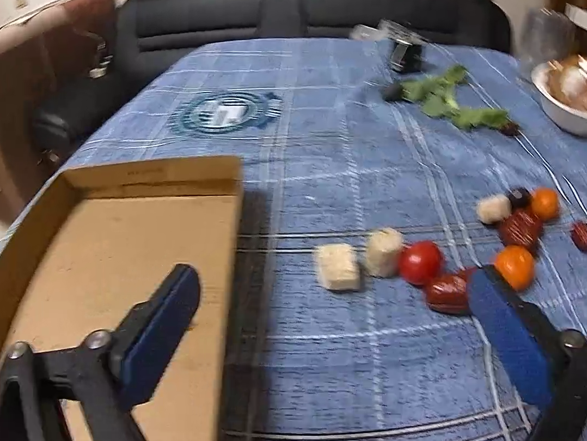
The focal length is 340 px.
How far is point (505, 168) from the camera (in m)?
0.33
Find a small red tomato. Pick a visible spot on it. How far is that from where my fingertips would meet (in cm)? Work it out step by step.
Where the fingertips would meet: pixel (334, 258), depth ~ 13.1 cm
Small red tomato: pixel (420, 262), depth ~ 21.2 cm
Forward = object depth - fingertip depth = 21.2 - 13.1 = 8.1 cm
Right of the fingertips ~ 5.7 cm
Down from the fingertips ~ 2.6 cm
Distance = sqrt(forward**2 + right**2 + down**2) = sqrt(8.1**2 + 5.7**2 + 2.6**2) = 10.2 cm
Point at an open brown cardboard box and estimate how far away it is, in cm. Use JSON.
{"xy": [109, 240], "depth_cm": 23.8}
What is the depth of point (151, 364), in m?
0.07
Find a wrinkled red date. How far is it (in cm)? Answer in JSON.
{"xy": [446, 292], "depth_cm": 19.5}
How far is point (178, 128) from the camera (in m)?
0.40
